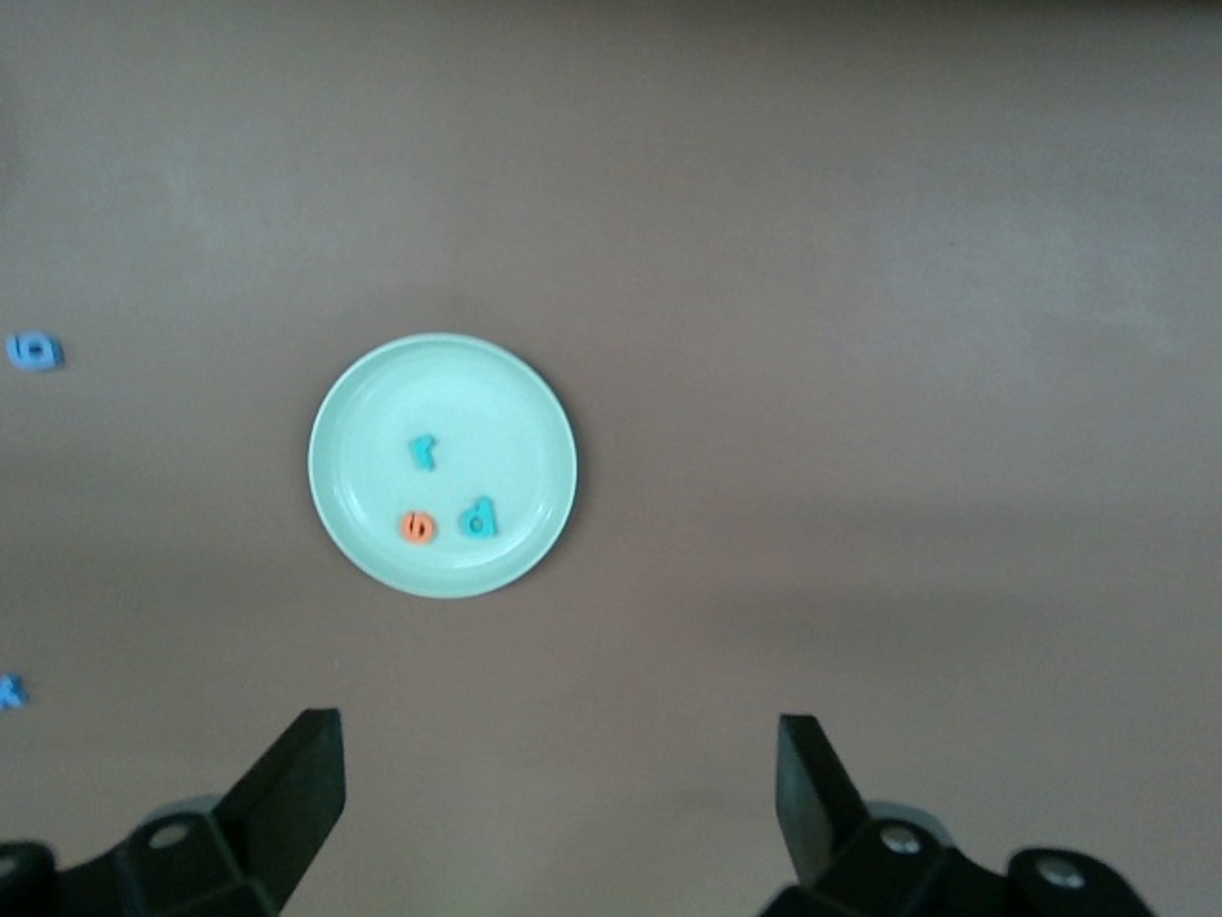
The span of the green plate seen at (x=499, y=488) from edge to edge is 19.8 centimetres.
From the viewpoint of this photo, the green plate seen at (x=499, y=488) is 57.4 centimetres away.
